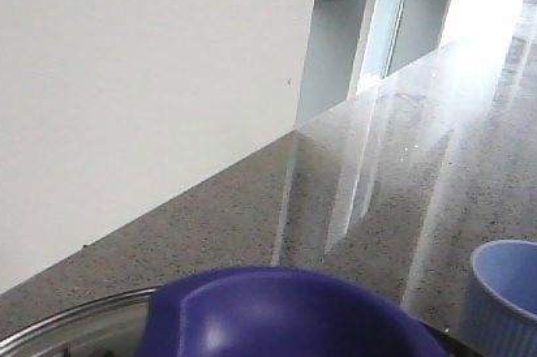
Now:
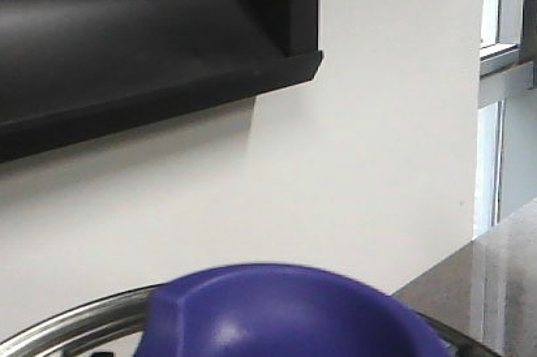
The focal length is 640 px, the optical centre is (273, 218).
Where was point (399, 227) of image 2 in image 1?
[224, 91]
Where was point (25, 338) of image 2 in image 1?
moved
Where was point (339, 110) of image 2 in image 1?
out of view
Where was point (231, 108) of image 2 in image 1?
out of view
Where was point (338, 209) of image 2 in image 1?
[153, 42]
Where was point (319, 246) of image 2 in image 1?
[123, 93]
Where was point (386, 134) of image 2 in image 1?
out of view
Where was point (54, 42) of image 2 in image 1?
out of view
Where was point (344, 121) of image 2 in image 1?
out of view
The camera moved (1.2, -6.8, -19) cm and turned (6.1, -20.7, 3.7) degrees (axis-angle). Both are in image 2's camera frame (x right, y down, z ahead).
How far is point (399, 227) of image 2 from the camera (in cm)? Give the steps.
Same point in image 1: (224, 91)
Lens distortion: small
With the camera's turn undone = (224, 91) rotated by (-6.1, 20.7, -3.7) degrees = (453, 154)
Parallax in y = 154 - 227 = -73 px
Pixels from centre = 154 - 218 = -64 px
Depth = (focal length · move down - pixels from centre · move ahead) / parallax = (640 · (-6.8) - (-64) · (-19)) / (-73) = (-4352 - 1216) / (-73) = -5568 / (-73) = 76.3 cm
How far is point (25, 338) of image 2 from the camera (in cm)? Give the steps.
Same point in image 1: it moved, so can't triangulate
Estimated depth ≈ 17.6 cm
